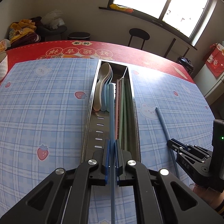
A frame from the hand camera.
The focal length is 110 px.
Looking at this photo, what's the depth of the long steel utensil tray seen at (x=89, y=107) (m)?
0.190
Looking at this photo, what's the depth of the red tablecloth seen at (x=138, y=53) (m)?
0.488
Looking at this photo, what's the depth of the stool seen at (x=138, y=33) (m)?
0.926
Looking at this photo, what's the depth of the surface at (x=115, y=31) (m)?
0.957
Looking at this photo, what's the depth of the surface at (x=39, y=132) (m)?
0.176
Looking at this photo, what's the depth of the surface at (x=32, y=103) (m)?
0.206
